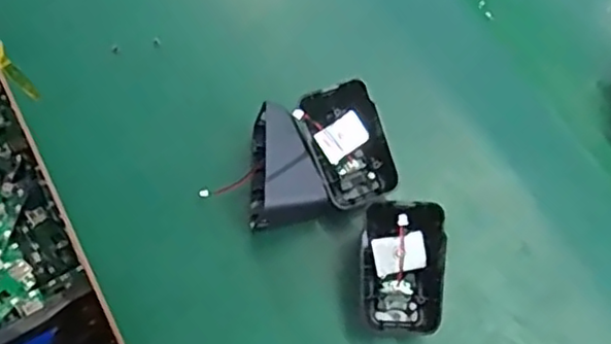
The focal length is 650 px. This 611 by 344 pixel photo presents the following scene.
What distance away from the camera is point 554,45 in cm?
45.0

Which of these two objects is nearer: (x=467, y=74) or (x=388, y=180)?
(x=388, y=180)

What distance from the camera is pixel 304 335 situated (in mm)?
361

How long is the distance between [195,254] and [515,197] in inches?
7.76

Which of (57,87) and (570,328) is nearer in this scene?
(570,328)

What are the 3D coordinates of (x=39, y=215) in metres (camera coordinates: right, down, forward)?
(-0.202, 0.033, 0.490)

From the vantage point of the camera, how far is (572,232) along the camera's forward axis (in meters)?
0.394

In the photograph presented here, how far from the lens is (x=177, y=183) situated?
1.236ft

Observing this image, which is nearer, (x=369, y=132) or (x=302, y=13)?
(x=369, y=132)

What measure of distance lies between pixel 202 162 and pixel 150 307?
0.089m

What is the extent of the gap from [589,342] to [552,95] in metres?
0.165

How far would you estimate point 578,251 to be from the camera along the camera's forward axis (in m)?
0.386

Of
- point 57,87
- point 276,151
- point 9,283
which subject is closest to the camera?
point 276,151

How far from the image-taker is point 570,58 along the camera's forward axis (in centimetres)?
44.6

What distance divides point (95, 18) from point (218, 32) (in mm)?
82

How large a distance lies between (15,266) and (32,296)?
0.026m

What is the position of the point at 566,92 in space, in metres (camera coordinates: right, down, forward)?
(0.174, -0.053, 0.438)

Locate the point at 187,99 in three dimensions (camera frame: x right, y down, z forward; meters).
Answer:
(-0.075, -0.046, 0.408)

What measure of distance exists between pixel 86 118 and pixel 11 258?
14.9 cm

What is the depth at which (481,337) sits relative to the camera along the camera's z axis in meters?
0.357

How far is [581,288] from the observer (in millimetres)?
372

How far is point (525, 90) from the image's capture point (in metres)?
0.437

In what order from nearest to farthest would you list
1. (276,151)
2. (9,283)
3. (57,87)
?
(276,151) < (57,87) < (9,283)
